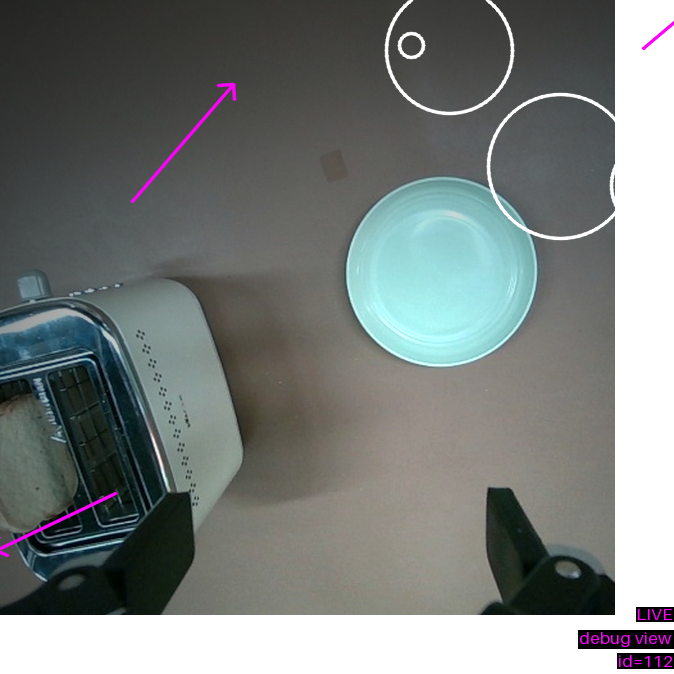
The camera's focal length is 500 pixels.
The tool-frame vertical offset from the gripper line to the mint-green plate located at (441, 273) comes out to 72 millimeters up.
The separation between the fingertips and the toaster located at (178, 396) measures 332 millimeters.
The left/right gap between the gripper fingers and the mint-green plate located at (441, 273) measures 82 millimeters to the right.
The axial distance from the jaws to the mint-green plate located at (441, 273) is 381 millimeters.
